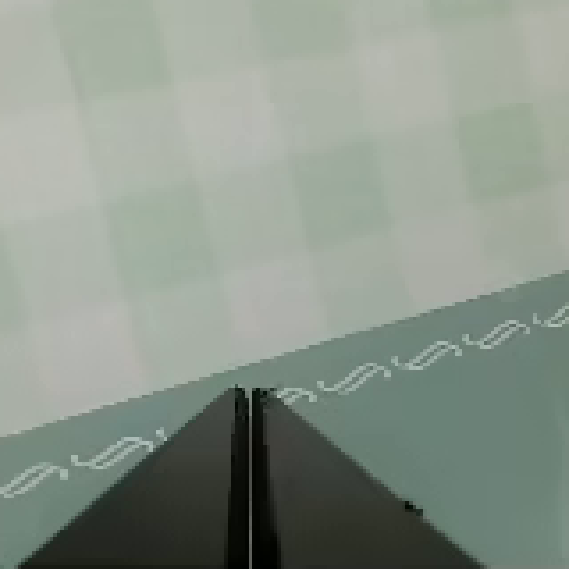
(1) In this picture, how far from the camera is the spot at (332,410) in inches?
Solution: 14.1
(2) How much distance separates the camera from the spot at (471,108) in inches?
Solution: 14.8
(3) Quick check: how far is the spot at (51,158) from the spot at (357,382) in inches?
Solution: 6.1
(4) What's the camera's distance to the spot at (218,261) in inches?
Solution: 13.6
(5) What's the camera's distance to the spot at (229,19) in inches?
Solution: 13.6
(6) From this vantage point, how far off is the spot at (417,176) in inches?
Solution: 14.5
